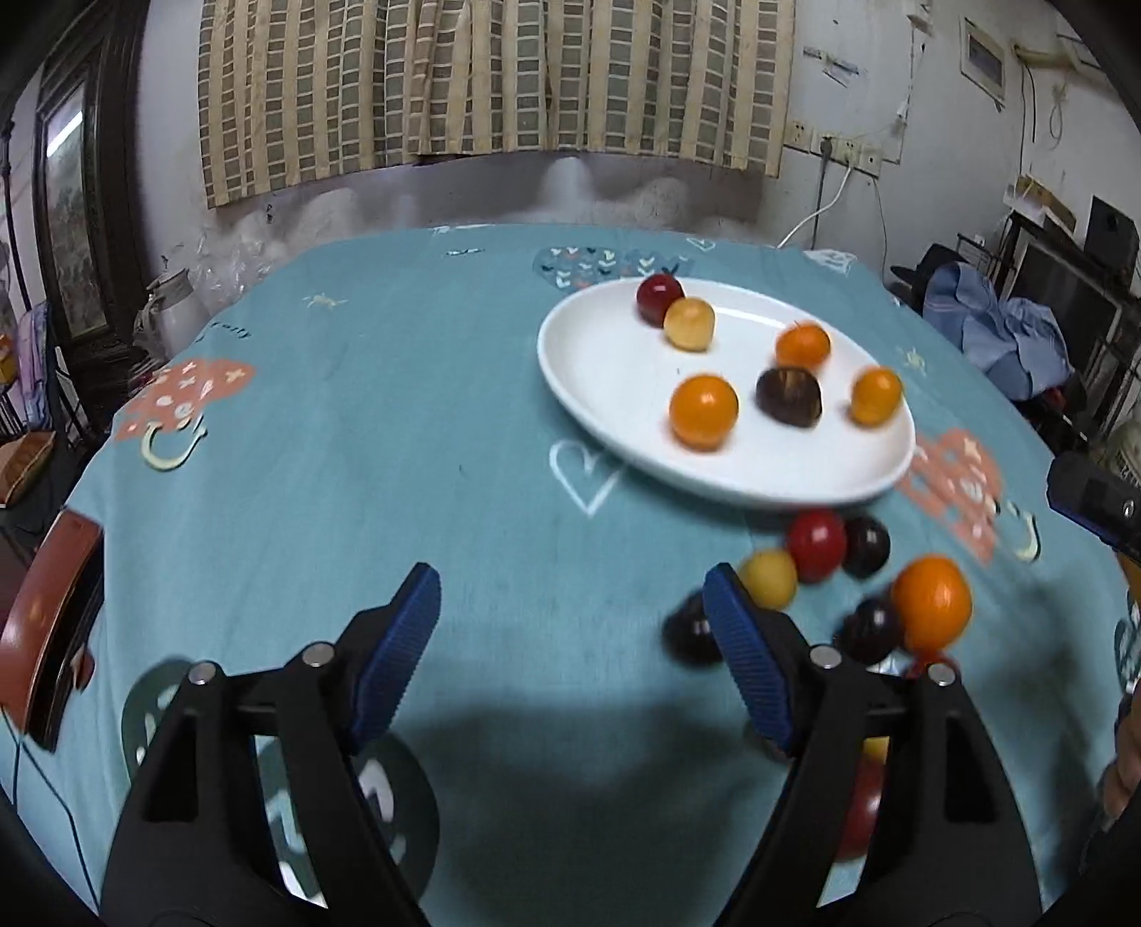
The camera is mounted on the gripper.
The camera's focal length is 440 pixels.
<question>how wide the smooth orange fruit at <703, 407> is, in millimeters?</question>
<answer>36</answer>
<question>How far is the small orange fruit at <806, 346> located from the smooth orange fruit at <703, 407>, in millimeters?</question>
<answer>130</answer>
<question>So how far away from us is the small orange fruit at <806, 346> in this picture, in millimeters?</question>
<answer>278</answer>
